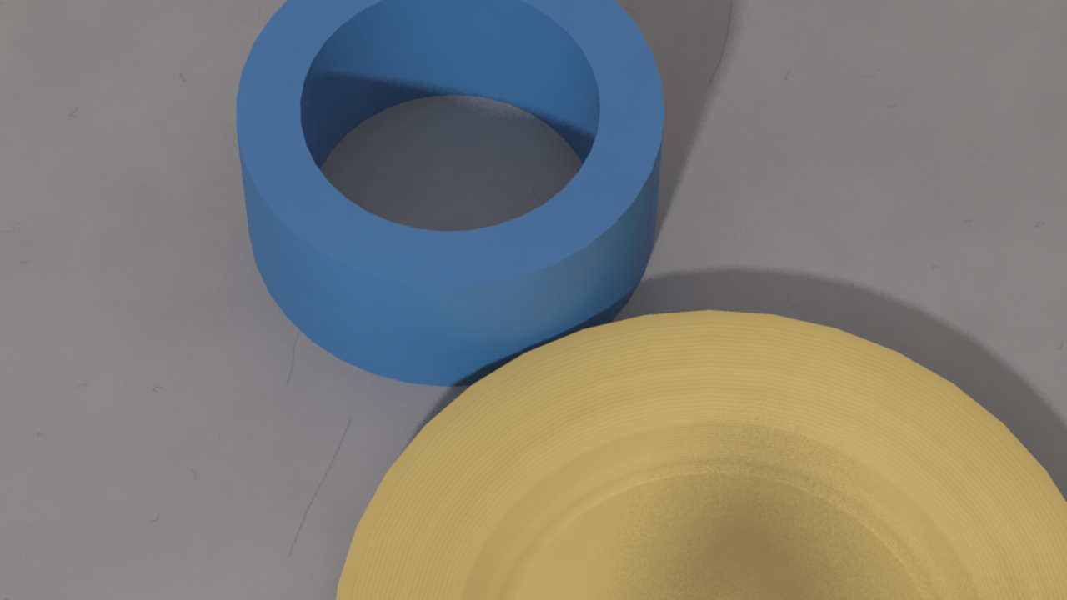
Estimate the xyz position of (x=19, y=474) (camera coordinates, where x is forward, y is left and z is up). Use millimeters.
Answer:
(798, 130, -44)

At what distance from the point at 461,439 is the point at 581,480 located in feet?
0.104

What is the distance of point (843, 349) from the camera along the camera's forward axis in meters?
0.802

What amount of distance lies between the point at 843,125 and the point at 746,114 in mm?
26

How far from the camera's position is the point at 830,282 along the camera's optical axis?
83.1cm

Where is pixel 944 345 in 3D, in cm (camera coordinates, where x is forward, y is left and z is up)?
(82.1, -10.6, -1.2)

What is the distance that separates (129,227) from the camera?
33.00 inches

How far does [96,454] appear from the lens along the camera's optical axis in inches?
31.56

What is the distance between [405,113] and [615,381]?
0.108 m

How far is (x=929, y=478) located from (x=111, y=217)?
0.744ft

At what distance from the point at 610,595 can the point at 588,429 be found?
0.044 metres

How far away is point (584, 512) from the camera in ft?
2.590

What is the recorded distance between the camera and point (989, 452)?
787 mm

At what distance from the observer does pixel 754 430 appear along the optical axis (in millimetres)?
797

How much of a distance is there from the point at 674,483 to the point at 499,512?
4.6 centimetres

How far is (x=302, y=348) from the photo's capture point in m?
0.819

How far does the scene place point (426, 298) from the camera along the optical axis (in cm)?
77.8

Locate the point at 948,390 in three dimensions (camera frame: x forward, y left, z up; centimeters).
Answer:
(79.5, -10.4, -2.3)
